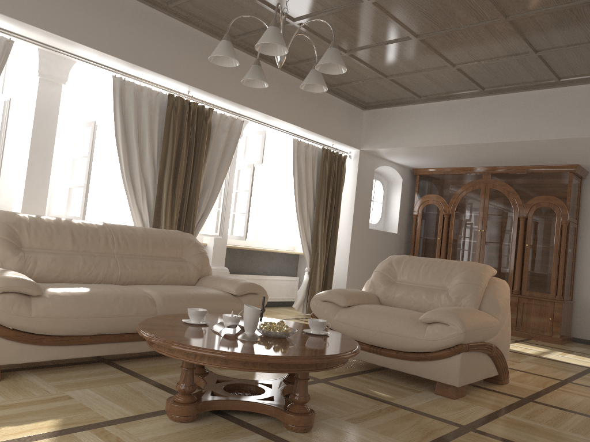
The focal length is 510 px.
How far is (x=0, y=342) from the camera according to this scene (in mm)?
2676

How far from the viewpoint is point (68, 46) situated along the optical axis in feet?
13.8

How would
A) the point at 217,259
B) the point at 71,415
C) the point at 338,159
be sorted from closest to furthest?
the point at 71,415
the point at 217,259
the point at 338,159

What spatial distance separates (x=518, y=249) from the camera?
22.6ft

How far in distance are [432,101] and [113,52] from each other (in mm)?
3838

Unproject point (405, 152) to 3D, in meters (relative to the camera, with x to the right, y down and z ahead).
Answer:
(1.51, -0.93, 6.93)

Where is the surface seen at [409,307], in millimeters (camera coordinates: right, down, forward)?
(919, 697, 4107)

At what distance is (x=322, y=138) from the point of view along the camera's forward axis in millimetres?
6628

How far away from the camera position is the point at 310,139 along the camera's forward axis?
21.1 ft

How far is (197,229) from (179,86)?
1432mm

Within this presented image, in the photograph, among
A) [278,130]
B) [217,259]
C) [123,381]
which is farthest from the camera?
[278,130]

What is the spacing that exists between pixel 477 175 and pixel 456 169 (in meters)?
0.33

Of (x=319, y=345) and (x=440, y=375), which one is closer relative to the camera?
(x=319, y=345)

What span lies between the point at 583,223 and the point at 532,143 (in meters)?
1.99

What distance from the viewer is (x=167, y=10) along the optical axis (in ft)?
15.1

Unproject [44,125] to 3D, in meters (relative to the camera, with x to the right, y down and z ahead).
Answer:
(-2.18, -0.83, 4.43)

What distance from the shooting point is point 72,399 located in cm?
251

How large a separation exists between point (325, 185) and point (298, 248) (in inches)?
53.2

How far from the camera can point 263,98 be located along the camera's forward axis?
5639 millimetres

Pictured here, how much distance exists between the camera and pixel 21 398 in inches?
96.4

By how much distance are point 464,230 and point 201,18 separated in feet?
15.6

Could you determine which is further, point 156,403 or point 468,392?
point 468,392
